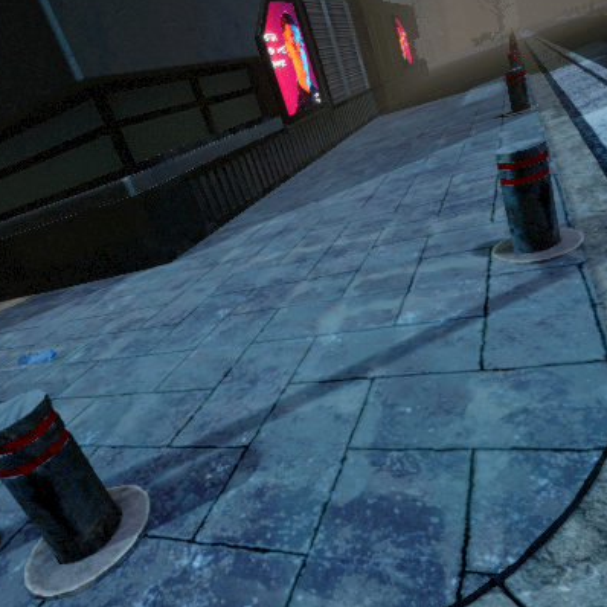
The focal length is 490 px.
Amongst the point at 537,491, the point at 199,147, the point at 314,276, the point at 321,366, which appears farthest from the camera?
the point at 199,147

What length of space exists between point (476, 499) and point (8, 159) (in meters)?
6.95

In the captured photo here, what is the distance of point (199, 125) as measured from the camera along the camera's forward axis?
6.92m

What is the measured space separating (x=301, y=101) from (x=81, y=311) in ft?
21.2

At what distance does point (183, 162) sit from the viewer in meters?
5.94

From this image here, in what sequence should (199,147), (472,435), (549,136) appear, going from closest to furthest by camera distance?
(472,435) → (549,136) → (199,147)

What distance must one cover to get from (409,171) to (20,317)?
4698mm

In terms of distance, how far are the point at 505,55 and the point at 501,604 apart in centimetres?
2348

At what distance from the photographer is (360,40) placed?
44.0 ft

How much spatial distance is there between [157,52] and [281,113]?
3013 millimetres

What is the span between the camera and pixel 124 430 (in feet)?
7.66

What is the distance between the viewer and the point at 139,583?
1469 mm

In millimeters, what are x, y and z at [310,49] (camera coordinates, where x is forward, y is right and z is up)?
(9867, 133, 5180)

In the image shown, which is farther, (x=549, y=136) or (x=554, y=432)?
(x=549, y=136)

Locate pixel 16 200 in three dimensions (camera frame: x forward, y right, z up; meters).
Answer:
(6.55, -3.92, 1.41)

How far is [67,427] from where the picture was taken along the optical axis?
8.40ft

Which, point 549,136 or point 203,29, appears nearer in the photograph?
point 549,136

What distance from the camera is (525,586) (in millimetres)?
1136

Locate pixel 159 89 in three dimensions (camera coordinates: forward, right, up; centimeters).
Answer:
(625, -187, 278)

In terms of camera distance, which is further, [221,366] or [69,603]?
[221,366]

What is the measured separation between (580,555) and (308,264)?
109 inches

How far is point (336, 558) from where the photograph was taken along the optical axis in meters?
1.33

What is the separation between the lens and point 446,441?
1.59 meters
